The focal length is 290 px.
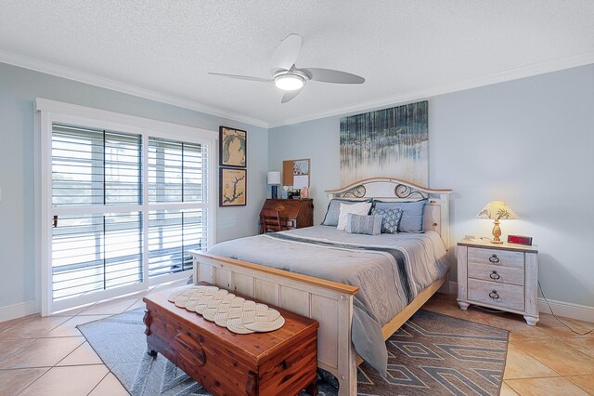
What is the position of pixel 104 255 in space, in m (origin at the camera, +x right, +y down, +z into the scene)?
(-2.19, 0.65, 3.28)

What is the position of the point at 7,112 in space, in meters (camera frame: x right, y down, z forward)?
(-2.72, -0.80, 2.71)

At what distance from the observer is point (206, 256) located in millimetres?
2523

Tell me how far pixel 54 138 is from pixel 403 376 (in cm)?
380

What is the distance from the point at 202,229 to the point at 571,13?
445 centimetres

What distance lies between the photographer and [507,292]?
2.74 metres

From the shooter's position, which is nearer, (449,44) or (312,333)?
(312,333)

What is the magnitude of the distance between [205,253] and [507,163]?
326 centimetres

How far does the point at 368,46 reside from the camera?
99.6 inches

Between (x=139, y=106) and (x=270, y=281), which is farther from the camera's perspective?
(x=139, y=106)

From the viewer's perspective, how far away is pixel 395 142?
12.7 ft

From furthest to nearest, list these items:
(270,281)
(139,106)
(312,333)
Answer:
(139,106) > (270,281) > (312,333)

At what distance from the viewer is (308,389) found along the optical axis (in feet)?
5.68

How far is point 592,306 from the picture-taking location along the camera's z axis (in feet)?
8.94

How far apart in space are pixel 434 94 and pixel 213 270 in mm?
3261

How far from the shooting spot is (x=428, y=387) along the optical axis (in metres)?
1.79

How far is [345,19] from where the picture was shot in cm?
212

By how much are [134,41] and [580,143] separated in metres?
4.17

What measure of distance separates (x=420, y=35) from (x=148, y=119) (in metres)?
3.19

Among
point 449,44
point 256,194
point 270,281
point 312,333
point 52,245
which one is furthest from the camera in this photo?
point 256,194

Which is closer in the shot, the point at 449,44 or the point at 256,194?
the point at 449,44

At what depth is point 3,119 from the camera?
8.82 ft

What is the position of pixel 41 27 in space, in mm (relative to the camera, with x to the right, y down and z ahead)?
(-1990, -1325, 2246)
